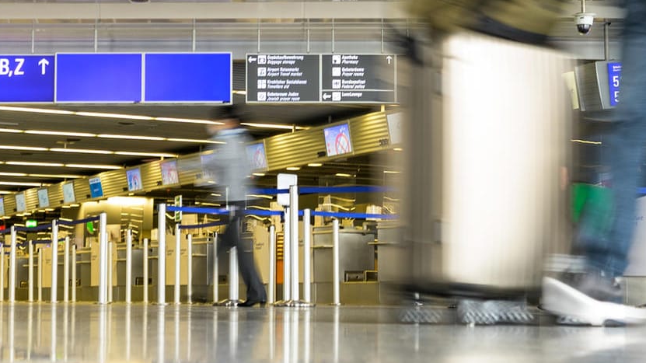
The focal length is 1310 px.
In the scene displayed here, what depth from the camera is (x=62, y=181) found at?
27.7 metres

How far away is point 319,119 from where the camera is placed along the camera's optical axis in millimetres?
17607

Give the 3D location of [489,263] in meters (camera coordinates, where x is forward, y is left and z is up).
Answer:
(2.89, -0.36, -0.18)

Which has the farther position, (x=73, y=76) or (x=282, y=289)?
(x=282, y=289)

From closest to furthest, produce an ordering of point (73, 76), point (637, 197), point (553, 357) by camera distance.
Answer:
point (553, 357), point (637, 197), point (73, 76)

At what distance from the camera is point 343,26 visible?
10974 millimetres

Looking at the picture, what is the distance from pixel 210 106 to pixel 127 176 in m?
8.97

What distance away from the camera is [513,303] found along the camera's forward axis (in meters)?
3.02

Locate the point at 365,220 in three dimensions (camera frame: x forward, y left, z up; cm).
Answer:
(1522, -50, -45)

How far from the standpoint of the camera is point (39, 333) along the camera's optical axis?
2.93m

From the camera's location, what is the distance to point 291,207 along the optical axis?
33.6 ft

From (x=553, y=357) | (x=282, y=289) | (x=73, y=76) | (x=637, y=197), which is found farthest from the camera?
(x=282, y=289)

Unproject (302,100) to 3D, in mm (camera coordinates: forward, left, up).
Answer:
(10358, 166, 640)

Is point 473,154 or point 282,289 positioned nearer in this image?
point 473,154

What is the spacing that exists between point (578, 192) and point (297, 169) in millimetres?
16694

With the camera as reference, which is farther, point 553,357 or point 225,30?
point 225,30

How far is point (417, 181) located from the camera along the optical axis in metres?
3.06

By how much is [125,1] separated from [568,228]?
258 inches

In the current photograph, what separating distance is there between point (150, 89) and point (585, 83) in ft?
11.8

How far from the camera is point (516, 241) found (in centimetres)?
289

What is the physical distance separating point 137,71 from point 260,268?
178 inches

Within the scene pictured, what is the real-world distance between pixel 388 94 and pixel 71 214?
1874 centimetres

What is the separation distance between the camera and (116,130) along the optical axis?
62.3 feet
